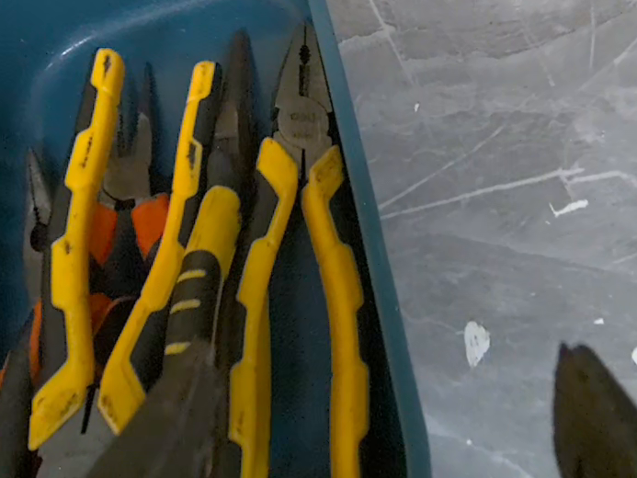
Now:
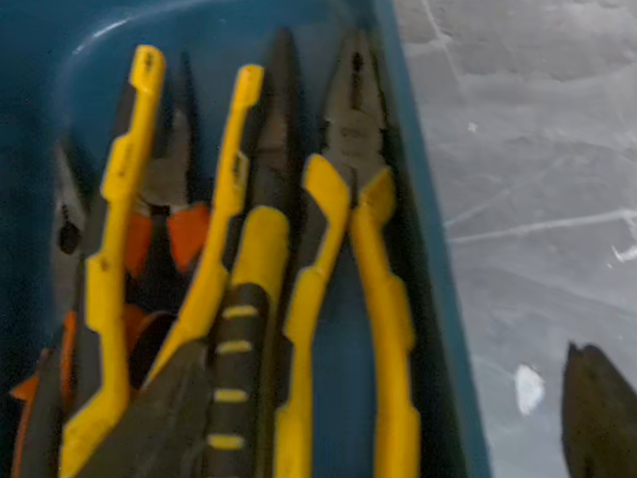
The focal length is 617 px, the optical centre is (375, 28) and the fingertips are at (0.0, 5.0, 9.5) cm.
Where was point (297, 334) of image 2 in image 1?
[250, 299]
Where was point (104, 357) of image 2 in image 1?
[69, 332]
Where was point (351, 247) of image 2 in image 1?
[302, 220]
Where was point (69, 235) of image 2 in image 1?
[40, 234]
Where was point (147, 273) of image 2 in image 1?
[113, 262]
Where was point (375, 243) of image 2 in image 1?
[324, 214]
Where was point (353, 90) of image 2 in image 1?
[301, 79]
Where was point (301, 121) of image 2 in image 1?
[253, 111]
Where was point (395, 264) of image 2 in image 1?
[343, 232]
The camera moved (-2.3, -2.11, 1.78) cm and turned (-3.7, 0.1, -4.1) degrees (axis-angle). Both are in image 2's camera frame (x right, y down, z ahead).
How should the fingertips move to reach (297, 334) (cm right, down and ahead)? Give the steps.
In image 1: (250, 299)
Lens distortion: small
Corrected for the turn = (250, 299) rotated by (3.7, -0.1, 4.1) degrees = (235, 244)
Parallax in y = 244 - 334 = -90 px
Pixels from centre = 244 - 28 = 216 px
Depth = (focal length · move down - pixels from centre · move ahead) / parallax = (617 · (-2.11) - 216 · 1.78) / (-90) = (-1301.87 - 384.48) / (-90) = -1686.35 / (-90) = 18.7 cm
Right of the camera ≈ -2.4 cm
Down from the camera ≈ 8.7 cm
From the fingertips = (right, down, depth) - fingertips = (-2.4, 8.7, 18.7) - (0.0, 5.0, 9.5) = (-2.4, 3.7, 9.2) cm
Is that point where the fingertips would close? no
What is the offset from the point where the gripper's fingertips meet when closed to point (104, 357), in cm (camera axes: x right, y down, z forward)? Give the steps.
In image 1: (69, 332)
Lens distortion: small
Corrected for the turn = (69, 332) rotated by (3.7, -0.1, 4.1) degrees = (57, 262)
Parallax in y = 262 - 357 = -95 px
Pixels from centre = 262 - 28 = 234 px
Depth = (focal length · move down - pixels from centre · move ahead) / parallax = (617 · (-2.11) - 234 · 1.78) / (-95) = (-1301.87 - 416.52) / (-95) = -1718.39 / (-95) = 18.1 cm
Right of the camera ≈ -8.0 cm
Down from the camera ≈ 9.0 cm
From the fingertips = (right, down, depth) - fingertips = (-8.0, 9.0, 18.1) - (0.0, 5.0, 9.5) = (-8.0, 4.0, 8.6) cm
Is that point where the fingertips would close? no
